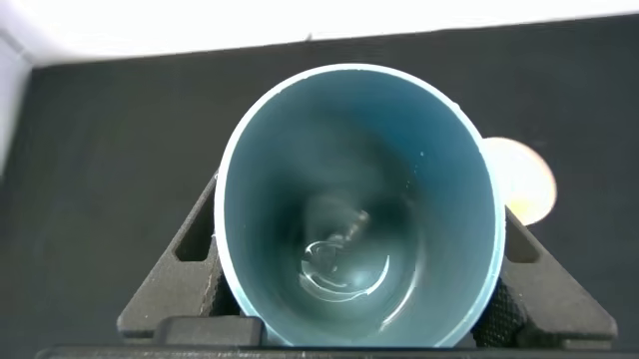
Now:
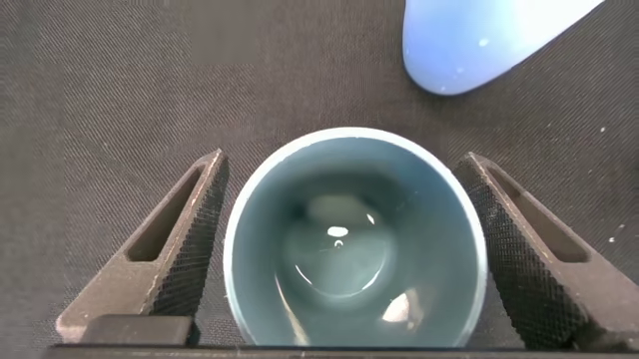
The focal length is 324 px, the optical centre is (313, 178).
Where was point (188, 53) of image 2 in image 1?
[178, 174]
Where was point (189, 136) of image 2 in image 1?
[180, 221]
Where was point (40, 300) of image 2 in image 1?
[92, 329]
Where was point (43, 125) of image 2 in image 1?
[91, 224]
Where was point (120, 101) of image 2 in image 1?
[138, 205]
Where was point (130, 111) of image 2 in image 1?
[144, 211]
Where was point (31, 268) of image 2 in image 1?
[86, 311]
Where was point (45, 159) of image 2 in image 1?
[93, 244]
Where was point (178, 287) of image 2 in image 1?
on the gripper
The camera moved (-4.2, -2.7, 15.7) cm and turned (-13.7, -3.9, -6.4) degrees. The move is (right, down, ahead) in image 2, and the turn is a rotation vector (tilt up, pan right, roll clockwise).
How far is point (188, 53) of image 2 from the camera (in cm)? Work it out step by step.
Match in image 1: (178, 174)
Lens distortion: small
Corrected for the turn = (178, 174) rotated by (13.7, 3.9, 6.4) degrees = (204, 82)
Parallax in y = 82 - 53 = 29 px
Pixels from centre = 82 - 178 = -96 px
Depth = (focal length * move down - pixels from centre * move ahead) / parallax = (324 * (-2.7) - (-96) * 15.7) / 29 = (-874.8 - (-1507.2)) / 29 = 632.4 / 29 = 21.8 cm
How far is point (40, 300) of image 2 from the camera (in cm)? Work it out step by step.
Match in image 1: (92, 329)
Lens distortion: small
Corrected for the turn = (92, 329) rotated by (13.7, 3.9, 6.4) degrees = (127, 218)
Parallax in x = 127 - 40 = 87 px
Pixels from centre = 127 - 313 = -186 px
Depth = (focal length * move right - pixels from centre * move ahead) / parallax = (324 * (-4.2) - (-186) * 15.7) / 87 = (-1360.8 - (-2920.2)) / 87 = 1559.4 / 87 = 17.9 cm
